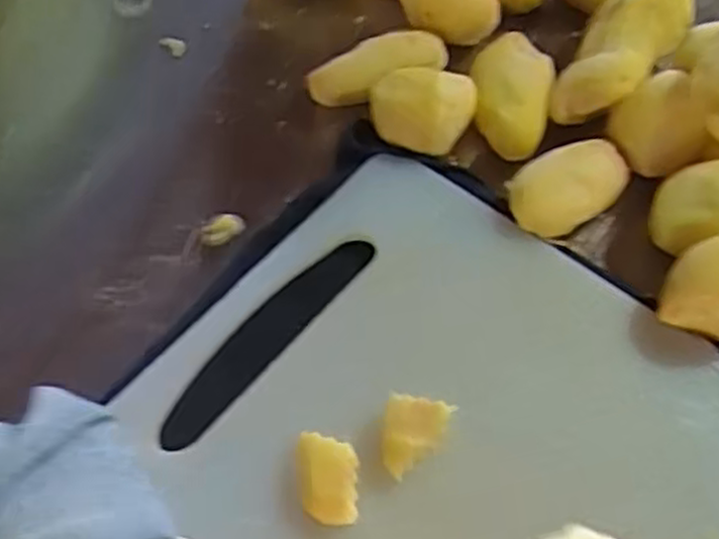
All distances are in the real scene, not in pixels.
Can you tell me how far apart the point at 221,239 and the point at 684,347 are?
0.27m

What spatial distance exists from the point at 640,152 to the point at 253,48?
0.898ft

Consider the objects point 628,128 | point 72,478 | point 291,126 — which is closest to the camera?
point 72,478

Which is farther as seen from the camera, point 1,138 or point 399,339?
point 1,138

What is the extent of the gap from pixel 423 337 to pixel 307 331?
0.06 meters

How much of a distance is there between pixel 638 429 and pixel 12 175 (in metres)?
0.43

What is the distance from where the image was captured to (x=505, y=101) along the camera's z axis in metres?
0.47

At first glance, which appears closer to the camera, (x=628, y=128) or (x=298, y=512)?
(x=298, y=512)

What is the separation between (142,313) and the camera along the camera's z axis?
1.438 feet

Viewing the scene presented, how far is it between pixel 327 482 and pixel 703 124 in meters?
0.28

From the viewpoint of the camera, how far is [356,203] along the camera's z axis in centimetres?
45.4

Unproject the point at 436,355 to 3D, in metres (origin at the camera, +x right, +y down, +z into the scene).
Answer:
(0.040, 0.045, 0.405)

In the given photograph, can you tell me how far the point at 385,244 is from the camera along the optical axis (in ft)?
1.46

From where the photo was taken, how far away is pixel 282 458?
37.3cm

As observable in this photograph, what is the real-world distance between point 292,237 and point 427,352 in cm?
10.5

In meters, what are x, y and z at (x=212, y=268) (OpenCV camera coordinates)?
(-0.083, 0.000, 0.454)

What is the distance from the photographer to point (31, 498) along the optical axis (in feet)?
0.79

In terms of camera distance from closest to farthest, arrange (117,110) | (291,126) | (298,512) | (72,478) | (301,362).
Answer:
(72,478) → (298,512) → (301,362) → (291,126) → (117,110)

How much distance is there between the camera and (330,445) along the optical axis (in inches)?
14.27

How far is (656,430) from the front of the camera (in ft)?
1.23

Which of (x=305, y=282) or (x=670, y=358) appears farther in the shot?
(x=305, y=282)

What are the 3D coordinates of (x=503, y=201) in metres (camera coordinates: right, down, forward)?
(0.084, -0.040, 0.456)

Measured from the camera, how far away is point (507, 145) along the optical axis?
483 mm
